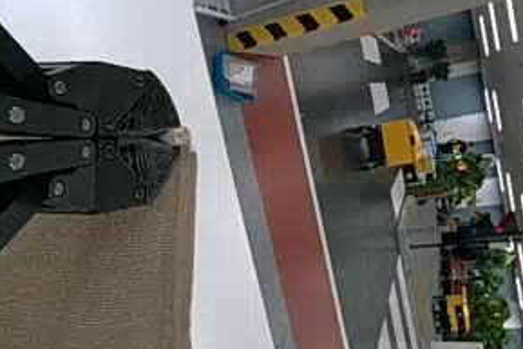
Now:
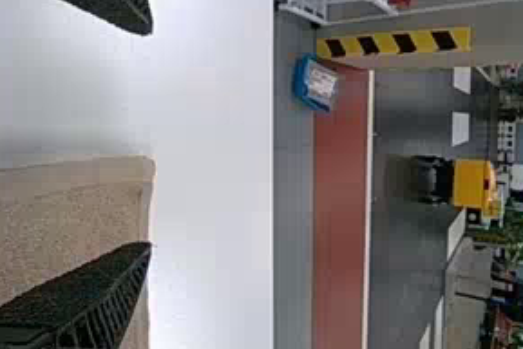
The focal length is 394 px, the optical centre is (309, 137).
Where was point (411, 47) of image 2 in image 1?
[315, 25]
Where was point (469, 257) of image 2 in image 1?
[415, 212]
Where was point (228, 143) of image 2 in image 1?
[179, 93]
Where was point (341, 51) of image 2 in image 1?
[252, 42]
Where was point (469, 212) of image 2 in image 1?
[405, 172]
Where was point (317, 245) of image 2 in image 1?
[273, 226]
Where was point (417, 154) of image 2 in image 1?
[345, 127]
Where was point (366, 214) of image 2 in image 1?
[311, 190]
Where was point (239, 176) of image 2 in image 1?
[193, 118]
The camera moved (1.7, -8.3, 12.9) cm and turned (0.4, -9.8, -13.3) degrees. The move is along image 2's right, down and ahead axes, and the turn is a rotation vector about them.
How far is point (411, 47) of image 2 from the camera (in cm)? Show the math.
Match in image 1: (315, 25)
Lens distortion: small
With the camera's turn undone = (315, 25) rotated by (-0.4, 9.8, 13.3) degrees = (409, 38)
Disparity in y = 38 - 47 = -9 px, too small to triangulate
Estimated depth ~ 190.7 cm
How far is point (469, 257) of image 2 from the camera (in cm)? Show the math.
Match in image 1: (415, 212)
Lens distortion: small
With the camera's turn undone = (415, 212) rotated by (-0.4, 9.8, 13.3) degrees = (469, 251)
Disparity in y = 251 - 257 = -6 px, too small to triangulate
Estimated depth ~ 771.2 cm
